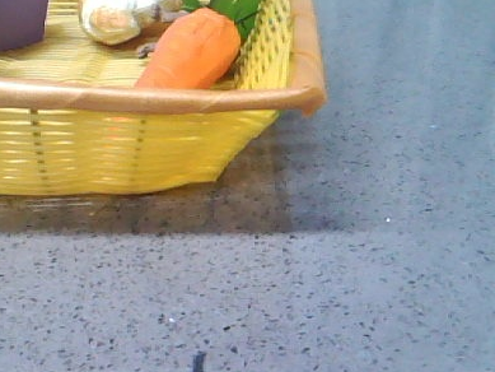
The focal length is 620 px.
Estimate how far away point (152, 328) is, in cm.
22.2
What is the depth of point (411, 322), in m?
0.220
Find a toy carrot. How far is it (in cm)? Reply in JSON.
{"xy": [197, 49], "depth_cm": 33.8}
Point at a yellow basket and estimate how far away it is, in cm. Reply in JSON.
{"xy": [54, 122], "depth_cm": 23.9}
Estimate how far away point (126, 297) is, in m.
0.236
